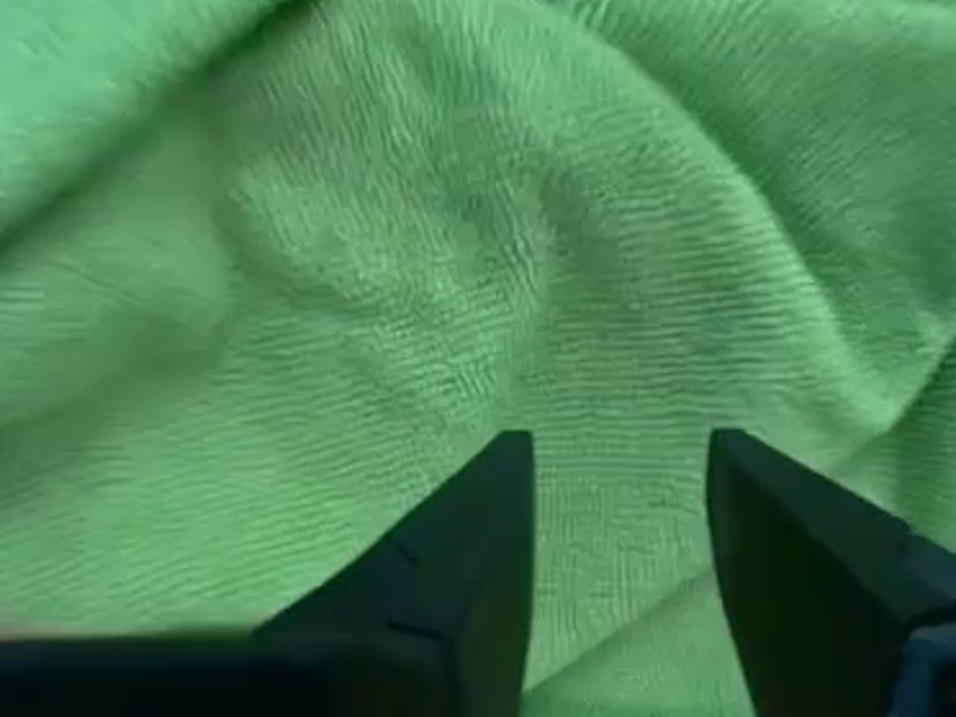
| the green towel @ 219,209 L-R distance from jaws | left 2.6 inches |
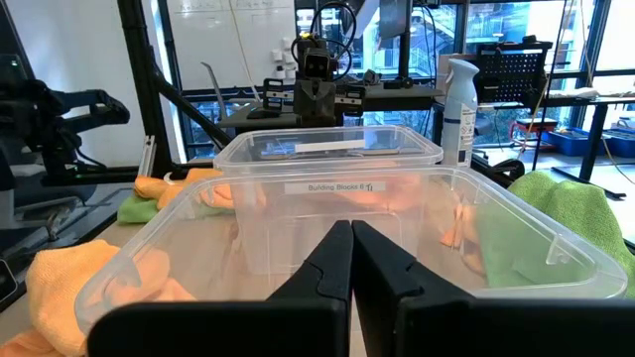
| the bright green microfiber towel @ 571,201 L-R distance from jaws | right 10.3 inches |
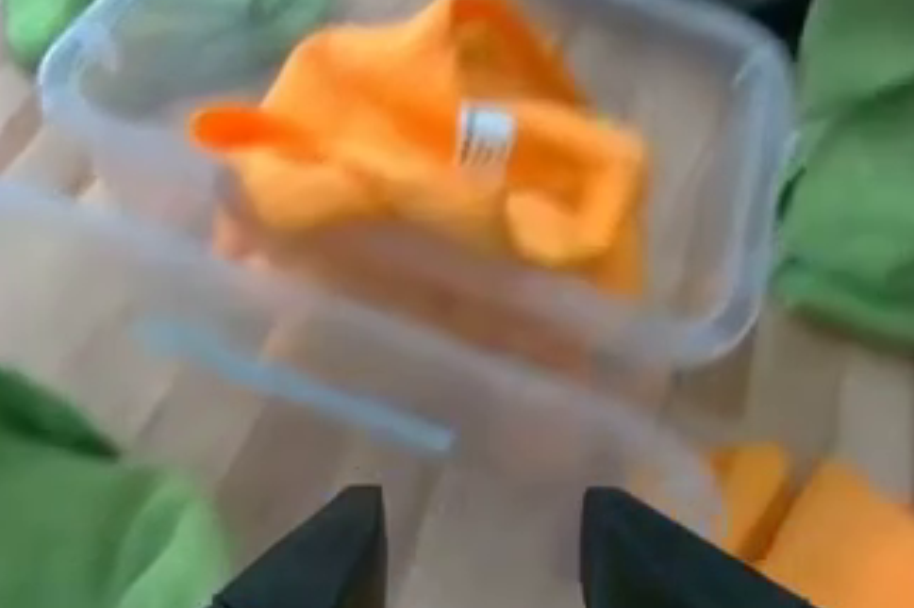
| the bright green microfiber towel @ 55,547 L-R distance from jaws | left 4.9 inches |
